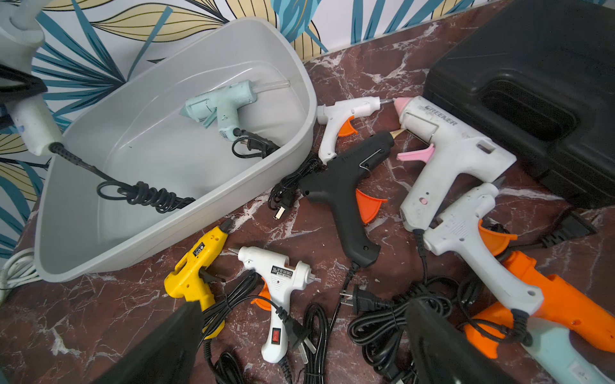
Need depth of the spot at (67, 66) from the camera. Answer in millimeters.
464 mm
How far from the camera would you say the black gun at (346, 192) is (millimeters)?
287 mm
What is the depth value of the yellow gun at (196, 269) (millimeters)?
312 mm
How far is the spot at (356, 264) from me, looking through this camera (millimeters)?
258 mm
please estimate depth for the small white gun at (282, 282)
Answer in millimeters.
277 mm
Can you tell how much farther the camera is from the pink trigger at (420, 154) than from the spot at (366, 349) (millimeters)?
54 mm
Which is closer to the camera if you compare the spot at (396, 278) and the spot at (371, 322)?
the spot at (371, 322)
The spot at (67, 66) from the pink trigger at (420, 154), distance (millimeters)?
716 mm
